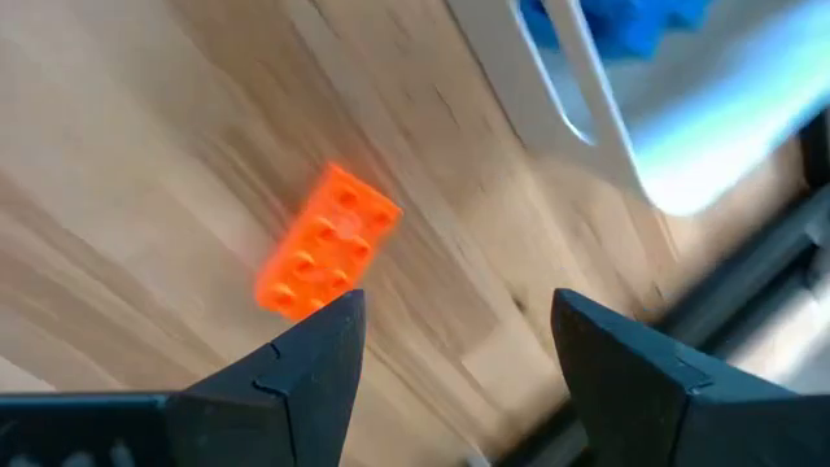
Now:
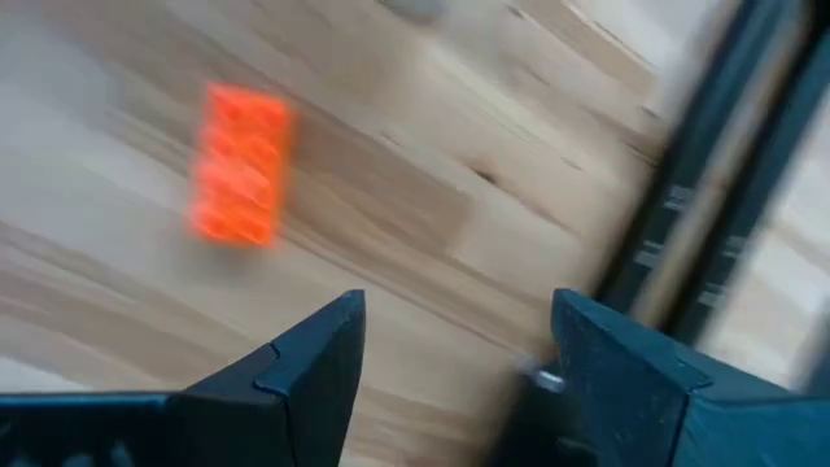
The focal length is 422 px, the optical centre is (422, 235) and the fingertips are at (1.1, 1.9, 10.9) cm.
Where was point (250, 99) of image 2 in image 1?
[365, 188]
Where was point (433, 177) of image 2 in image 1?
[478, 292]
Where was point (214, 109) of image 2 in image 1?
[328, 185]
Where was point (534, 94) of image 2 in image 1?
[587, 246]
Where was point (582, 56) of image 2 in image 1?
[633, 226]
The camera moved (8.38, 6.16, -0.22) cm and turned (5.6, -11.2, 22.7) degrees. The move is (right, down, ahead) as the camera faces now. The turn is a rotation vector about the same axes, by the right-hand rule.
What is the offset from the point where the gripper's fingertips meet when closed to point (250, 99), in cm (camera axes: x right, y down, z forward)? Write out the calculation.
Match in image 1: (365, 188)
Lens distortion: small
With the camera's turn undone = (365, 188) rotated by (-5.6, 11.2, -22.7) degrees = (440, 238)
Shift in x = 440 - 250 = 190 px
Pixels from centre = 440 - 422 = 18 px
Depth = (focal length * move right - pixels from centre * move ahead) / shift = (422 * 8.38 - 18 * (-0.22)) / 190 = (3536.36 - (-3.96)) / 190 = 3540.32 / 190 = 18.6 cm
Right of the camera = (x - centre x) * depth / focal length = (250 - 422) * 18.6 / 422 = -7.6 cm
Down from the camera = (y - centre y) * depth / focal length = (99 - 235) * 18.6 / 422 = -6.0 cm
From the fingertips = (right, down, depth) - fingertips = (-7.6, -6.0, 18.6) - (1.1, 1.9, 10.9) = (-8.7, -7.9, 7.7) cm
Between the fingers? no
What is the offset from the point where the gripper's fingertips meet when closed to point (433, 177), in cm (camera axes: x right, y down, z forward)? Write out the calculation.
Match in image 1: (478, 292)
Lens distortion: small
With the camera's turn undone = (478, 292) rotated by (-5.6, 11.2, -22.7) degrees = (593, 293)
Shift in x = 593 - 433 = 160 px
Pixels from centre = 593 - 422 = 171 px
Depth = (focal length * move right - pixels from centre * move ahead) / shift = (422 * 8.38 - 171 * (-0.22)) / 160 = (3536.36 - (-37.62)) / 160 = 3573.98 / 160 = 22.3 cm
Right of the camera = (x - centre x) * depth / focal length = (433 - 422) * 22.3 / 422 = 0.6 cm
Down from the camera = (y - centre y) * depth / focal length = (177 - 235) * 22.3 / 422 = -3.1 cm
From the fingertips = (right, down, depth) - fingertips = (0.6, -3.1, 22.3) - (1.1, 1.9, 10.9) = (-0.5, -5.0, 11.4) cm
Between the fingers? no
